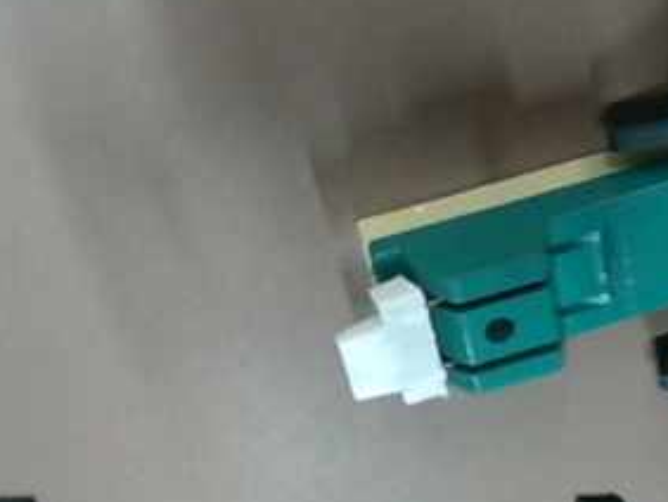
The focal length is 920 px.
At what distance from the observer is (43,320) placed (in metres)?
0.291

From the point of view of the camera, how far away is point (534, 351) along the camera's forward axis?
0.265 meters

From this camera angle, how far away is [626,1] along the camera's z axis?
0.264 m

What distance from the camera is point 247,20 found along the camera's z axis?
25.5 centimetres

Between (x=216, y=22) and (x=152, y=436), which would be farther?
(x=152, y=436)

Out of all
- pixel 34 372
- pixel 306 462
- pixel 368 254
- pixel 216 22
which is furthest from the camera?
pixel 306 462

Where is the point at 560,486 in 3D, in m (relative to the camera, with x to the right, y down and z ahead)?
(0.085, 0.089, 0.348)

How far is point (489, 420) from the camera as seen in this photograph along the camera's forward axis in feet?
1.082

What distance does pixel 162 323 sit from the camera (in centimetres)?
29.6

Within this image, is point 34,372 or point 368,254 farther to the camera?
point 34,372

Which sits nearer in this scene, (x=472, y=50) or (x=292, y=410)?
(x=472, y=50)

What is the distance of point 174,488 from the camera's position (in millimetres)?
328

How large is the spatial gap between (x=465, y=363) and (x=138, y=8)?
0.447ft

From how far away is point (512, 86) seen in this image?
272 millimetres

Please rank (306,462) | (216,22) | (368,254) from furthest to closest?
(306,462) > (368,254) > (216,22)

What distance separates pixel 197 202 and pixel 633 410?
177 millimetres

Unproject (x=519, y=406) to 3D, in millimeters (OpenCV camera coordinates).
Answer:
(66, 55, 328)

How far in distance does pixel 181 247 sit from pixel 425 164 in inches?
3.12

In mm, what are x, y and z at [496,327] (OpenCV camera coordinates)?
(47, 22, 263)

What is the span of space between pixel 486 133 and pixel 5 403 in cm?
17.8

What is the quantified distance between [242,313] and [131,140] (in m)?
0.067

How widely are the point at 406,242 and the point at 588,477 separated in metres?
0.141

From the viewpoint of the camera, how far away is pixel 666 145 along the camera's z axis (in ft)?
0.900
